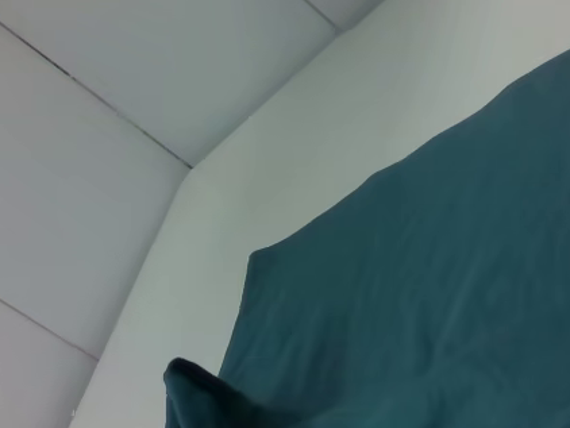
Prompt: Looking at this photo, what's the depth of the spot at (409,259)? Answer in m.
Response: 0.589

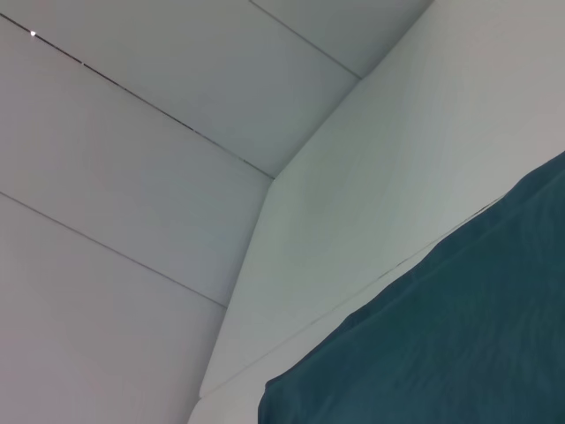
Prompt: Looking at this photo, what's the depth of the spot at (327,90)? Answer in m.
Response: 1.159

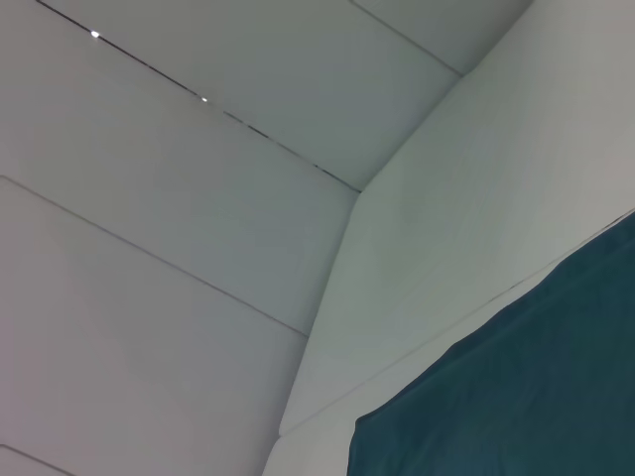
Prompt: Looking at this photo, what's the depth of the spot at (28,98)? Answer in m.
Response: 1.127

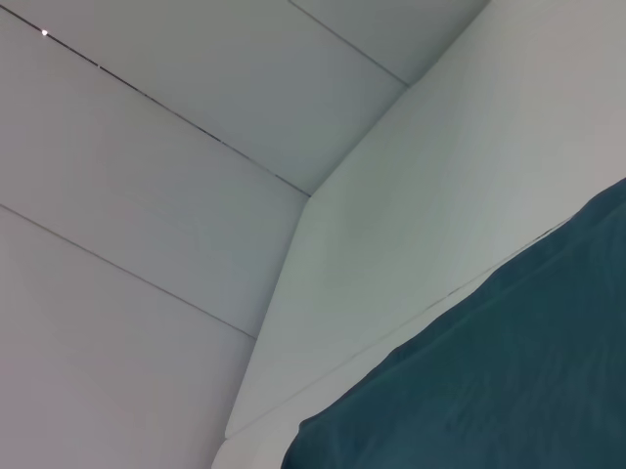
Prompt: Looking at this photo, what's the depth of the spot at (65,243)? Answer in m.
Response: 1.066

